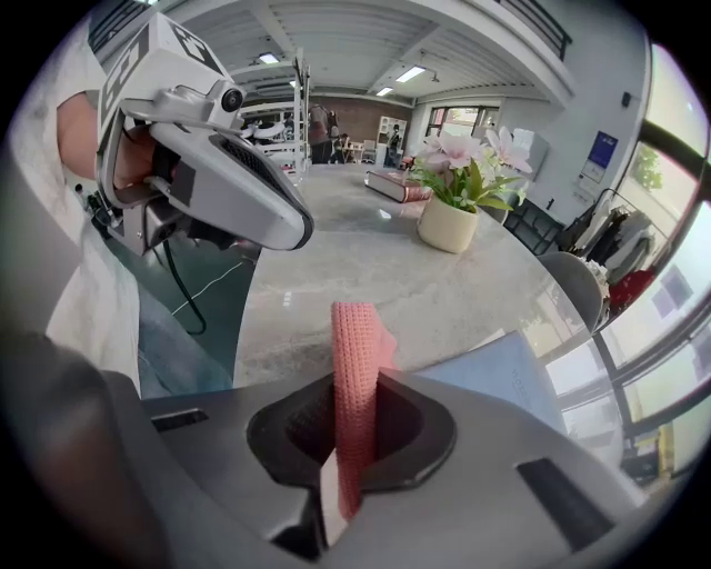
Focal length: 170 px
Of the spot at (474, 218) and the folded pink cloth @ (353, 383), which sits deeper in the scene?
The spot at (474, 218)
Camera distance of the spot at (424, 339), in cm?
17 cm
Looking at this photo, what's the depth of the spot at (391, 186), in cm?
42 cm
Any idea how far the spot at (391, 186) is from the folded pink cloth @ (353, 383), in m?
0.48 m
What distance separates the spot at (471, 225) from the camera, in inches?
10 in
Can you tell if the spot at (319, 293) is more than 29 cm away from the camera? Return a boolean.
False
